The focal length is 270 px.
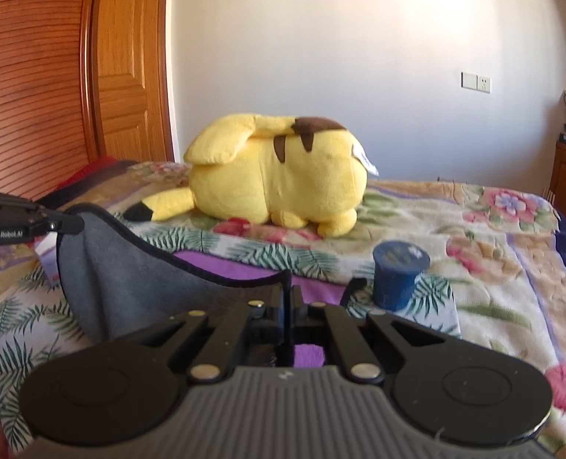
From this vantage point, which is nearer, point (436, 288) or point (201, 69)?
point (436, 288)

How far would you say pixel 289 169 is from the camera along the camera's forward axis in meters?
0.496

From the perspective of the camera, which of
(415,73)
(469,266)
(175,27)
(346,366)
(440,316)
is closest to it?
(346,366)

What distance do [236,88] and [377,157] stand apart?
92.1 centimetres

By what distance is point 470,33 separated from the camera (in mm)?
852

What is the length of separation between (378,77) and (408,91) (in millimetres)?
172

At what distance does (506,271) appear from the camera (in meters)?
0.355

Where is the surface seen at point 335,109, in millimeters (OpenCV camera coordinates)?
(277, -638, 1339)

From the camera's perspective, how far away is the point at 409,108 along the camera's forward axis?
1182 mm

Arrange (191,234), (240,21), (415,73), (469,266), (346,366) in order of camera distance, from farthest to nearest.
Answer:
(240,21), (415,73), (191,234), (469,266), (346,366)

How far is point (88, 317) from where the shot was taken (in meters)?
0.185

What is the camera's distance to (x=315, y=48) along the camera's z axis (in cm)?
121.5

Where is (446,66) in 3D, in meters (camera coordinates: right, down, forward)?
(0.813, -0.818, 1.002)

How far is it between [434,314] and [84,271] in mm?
369

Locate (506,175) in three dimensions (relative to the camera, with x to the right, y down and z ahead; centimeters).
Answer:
(119.8, -29.3, 108.2)

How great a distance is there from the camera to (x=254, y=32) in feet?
4.167

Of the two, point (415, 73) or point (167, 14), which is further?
point (167, 14)

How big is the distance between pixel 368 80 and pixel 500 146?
791 millimetres

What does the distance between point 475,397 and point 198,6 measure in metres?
2.030

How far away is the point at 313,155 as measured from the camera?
18.60 inches

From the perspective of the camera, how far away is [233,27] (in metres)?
1.289

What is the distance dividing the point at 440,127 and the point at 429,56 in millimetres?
378

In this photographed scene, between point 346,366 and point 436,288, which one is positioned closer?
point 346,366
